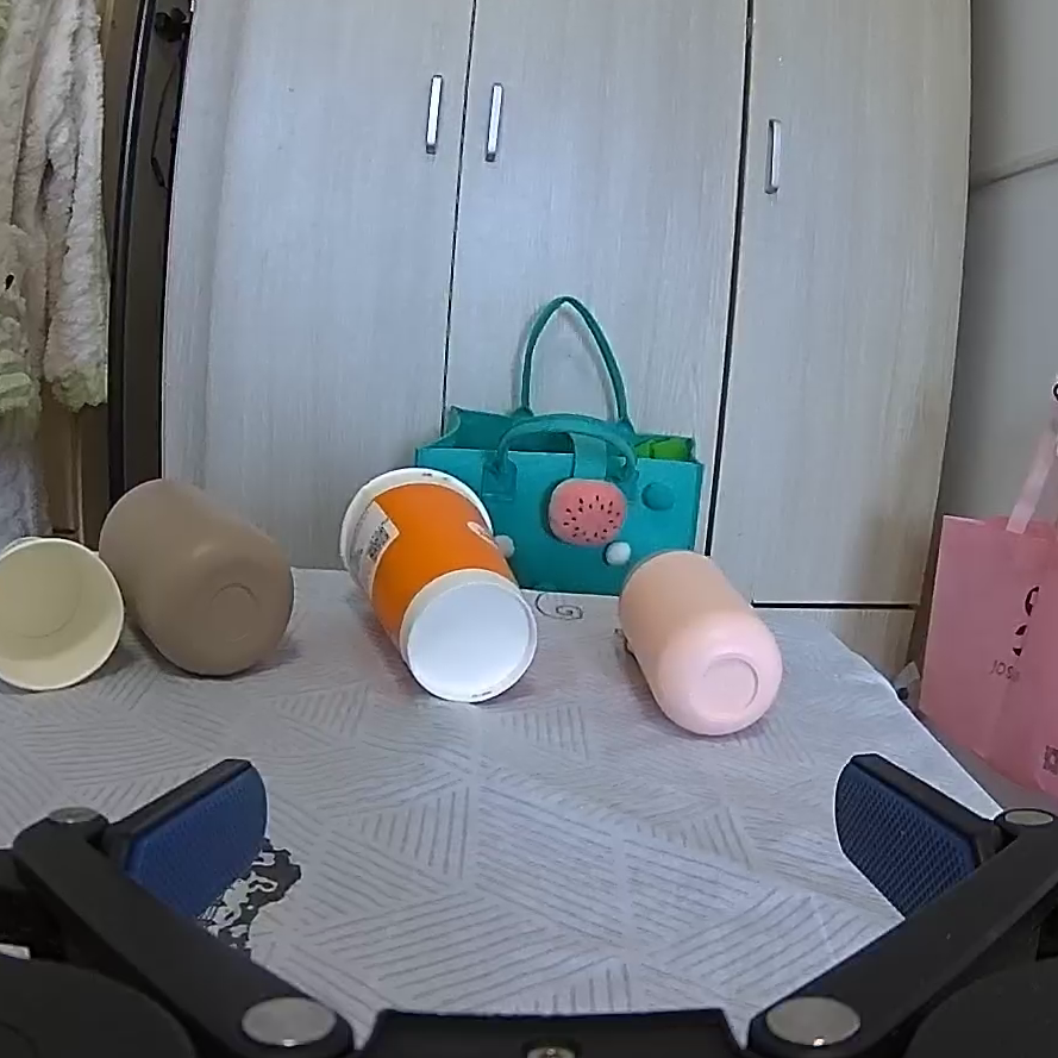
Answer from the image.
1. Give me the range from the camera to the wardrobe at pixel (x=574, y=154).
989 mm
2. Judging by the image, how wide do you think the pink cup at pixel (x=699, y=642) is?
58 mm
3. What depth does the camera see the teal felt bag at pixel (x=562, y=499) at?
874 mm
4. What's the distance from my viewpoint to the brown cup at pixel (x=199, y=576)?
367 mm
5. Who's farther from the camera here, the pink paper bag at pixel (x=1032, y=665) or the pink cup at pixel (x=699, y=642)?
the pink paper bag
